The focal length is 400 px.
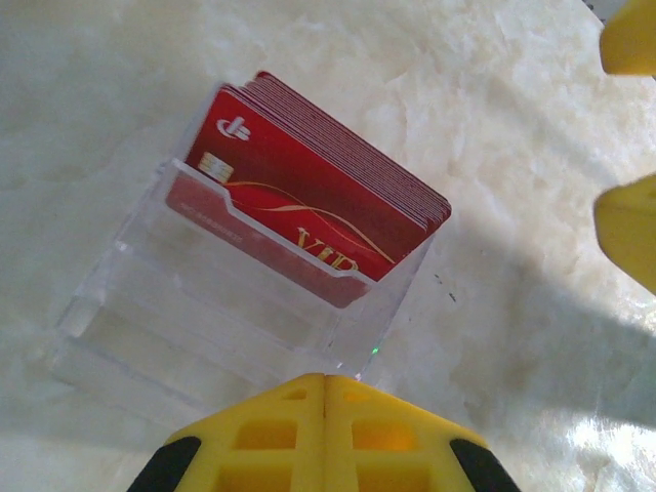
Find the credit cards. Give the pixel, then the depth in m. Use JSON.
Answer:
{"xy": [328, 175], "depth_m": 0.136}

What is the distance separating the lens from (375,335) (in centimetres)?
21.7

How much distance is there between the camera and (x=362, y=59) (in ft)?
0.83

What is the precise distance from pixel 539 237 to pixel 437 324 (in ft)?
0.36

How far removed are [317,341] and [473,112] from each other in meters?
0.19

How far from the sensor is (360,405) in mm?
76

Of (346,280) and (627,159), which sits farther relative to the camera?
(627,159)

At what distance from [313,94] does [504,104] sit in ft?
0.51

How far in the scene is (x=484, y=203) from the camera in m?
0.27

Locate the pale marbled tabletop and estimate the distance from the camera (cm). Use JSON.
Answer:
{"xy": [492, 123], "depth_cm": 28.5}

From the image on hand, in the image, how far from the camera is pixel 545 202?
0.953 feet

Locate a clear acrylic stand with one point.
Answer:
(195, 308)

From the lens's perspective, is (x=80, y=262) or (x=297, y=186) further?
(x=80, y=262)

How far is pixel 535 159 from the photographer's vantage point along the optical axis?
0.29 meters

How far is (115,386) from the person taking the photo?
16.7 centimetres

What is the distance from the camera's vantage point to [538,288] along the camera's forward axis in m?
0.27

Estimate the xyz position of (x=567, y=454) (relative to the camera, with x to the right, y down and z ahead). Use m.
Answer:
(0.156, 0.130, 0.252)

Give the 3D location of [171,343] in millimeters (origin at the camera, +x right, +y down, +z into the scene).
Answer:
(-66, 42, 178)

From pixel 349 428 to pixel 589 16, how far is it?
450mm

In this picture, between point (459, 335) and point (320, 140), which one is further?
point (459, 335)
